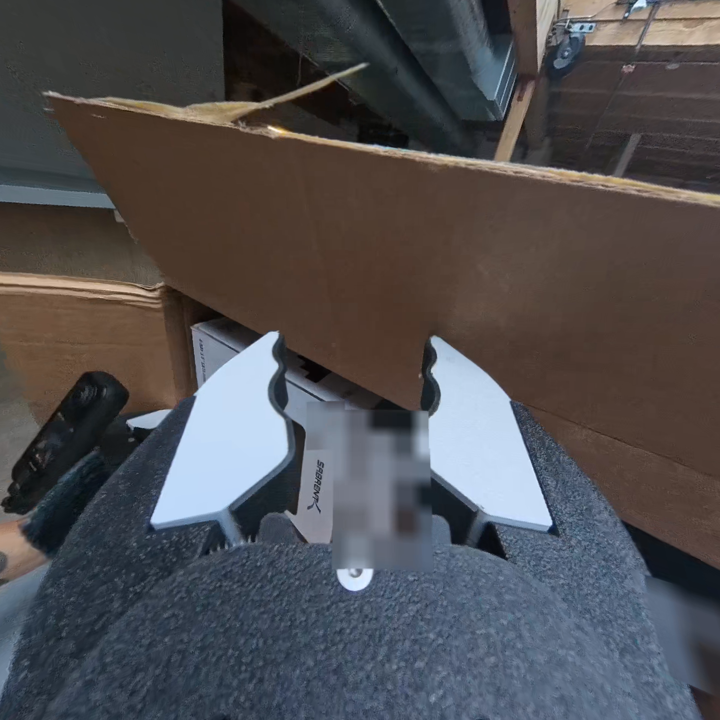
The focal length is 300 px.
Say the depth of the spot at 147,430. Tell me briefly. The spot at 147,430 is at a depth of 35 centimetres.
What's the camera depth reading for the spot at 113,266? Tell me briefly. The spot at 113,266 is at a depth of 192 centimetres.
Estimate how far from the lens the spot at 197,496 is. Tell me briefly. The estimated depth of the spot at 197,496 from the camera is 6 centimetres.
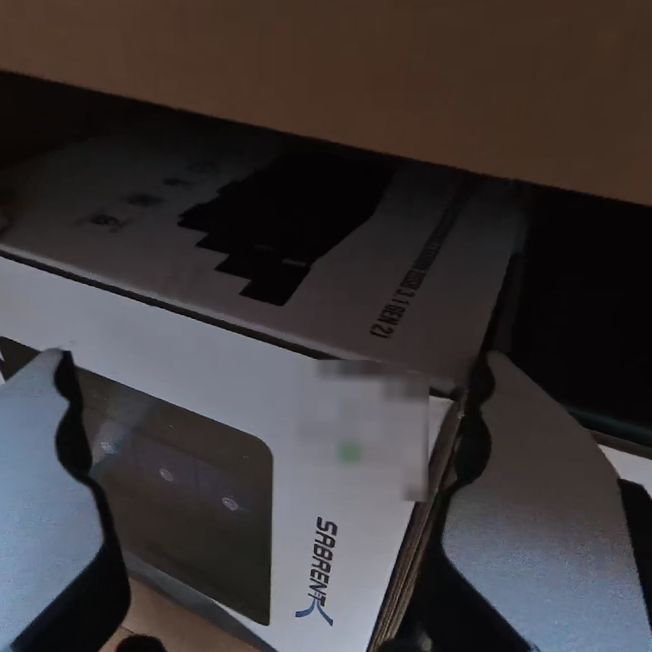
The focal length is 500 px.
Say the depth of the spot at 72,348. Tell me briefly. The spot at 72,348 is at a depth of 20 centimetres.
What's the camera depth reading for the spot at 341,631? Tell me briefly. The spot at 341,631 is at a depth of 23 centimetres.
Estimate how far from the lens the spot at 620,535 is. Tell me briefly. The estimated depth of the spot at 620,535 from the camera is 8 centimetres.
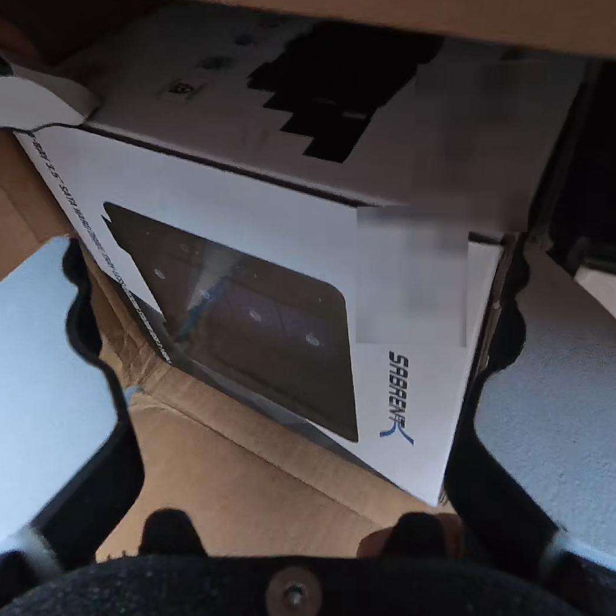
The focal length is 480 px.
Say the depth of the spot at 561,561. Tell me briefly. The spot at 561,561 is at a depth of 6 centimetres.
What's the camera depth reading for the spot at 184,74? Tell me briefly. The spot at 184,74 is at a depth of 22 centimetres.
Estimate how far from the lens the spot at 276,282 is. Tell me briefly. The estimated depth of the spot at 276,282 from the camera is 21 centimetres.
